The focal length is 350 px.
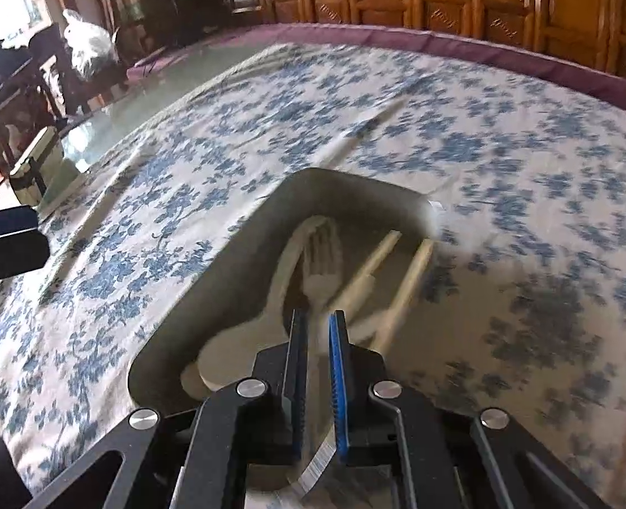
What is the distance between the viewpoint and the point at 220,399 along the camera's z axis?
7.6 centimetres

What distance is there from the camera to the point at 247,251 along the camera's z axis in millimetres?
240

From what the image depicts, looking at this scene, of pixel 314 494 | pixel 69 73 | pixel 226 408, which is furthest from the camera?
pixel 69 73

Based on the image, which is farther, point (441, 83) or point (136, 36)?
point (136, 36)

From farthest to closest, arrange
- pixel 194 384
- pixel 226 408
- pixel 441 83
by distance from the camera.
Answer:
pixel 441 83 > pixel 194 384 > pixel 226 408

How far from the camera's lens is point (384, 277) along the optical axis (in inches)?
9.65

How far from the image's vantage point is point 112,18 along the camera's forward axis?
124.7cm

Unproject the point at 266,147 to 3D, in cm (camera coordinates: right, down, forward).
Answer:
(-5.5, -12.6, 39.1)

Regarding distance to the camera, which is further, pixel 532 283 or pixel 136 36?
pixel 136 36

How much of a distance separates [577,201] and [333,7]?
1293 mm

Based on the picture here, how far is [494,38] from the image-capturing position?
2.855 ft

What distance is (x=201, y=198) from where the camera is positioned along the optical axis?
13.73 inches

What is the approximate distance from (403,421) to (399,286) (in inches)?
6.83

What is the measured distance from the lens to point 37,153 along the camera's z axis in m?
0.432

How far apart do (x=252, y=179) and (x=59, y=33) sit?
1194 millimetres

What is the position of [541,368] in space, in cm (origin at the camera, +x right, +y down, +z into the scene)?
(15.0, 7.7, 18.2)

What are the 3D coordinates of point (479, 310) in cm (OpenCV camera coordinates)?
(11.6, 4.0, 22.0)

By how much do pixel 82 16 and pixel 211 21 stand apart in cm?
81.5

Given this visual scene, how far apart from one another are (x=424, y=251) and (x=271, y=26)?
1.468m

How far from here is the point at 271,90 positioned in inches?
19.88

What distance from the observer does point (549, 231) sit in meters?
0.249

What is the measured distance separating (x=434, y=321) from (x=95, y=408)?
26.2 centimetres

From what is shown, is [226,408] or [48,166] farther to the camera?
[48,166]
